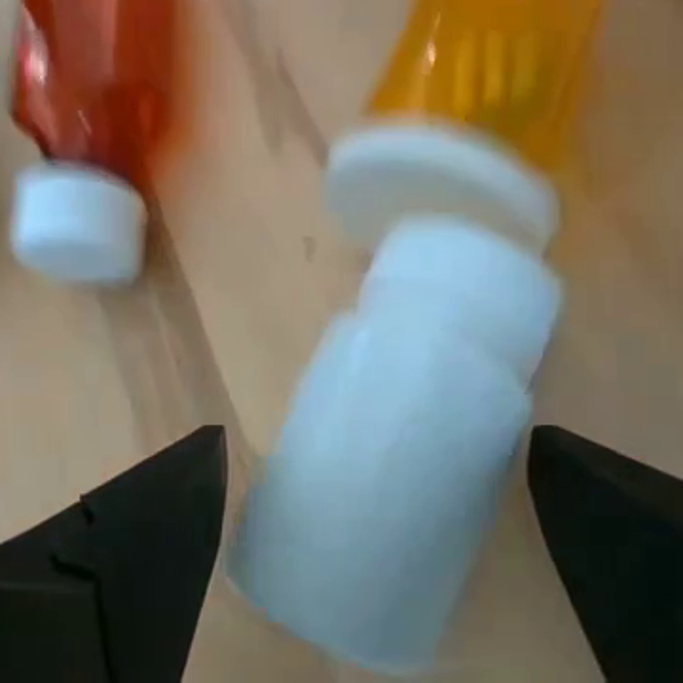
- Moving the white cap near <78, 215> away from the photo's centre by pulling: which side is the puller on, left or right?
= left
- Which side of the white cap near <78, 215>, right or left from the camera's view, can a gripper come in from sideways with no risk of bumping the white bottle near <374, 501>?
= left
- If the photo were flipped upside down, which of the white cap near <78, 215> or the white bottle near <374, 501> would end up nearer the bottom edge?
= the white cap
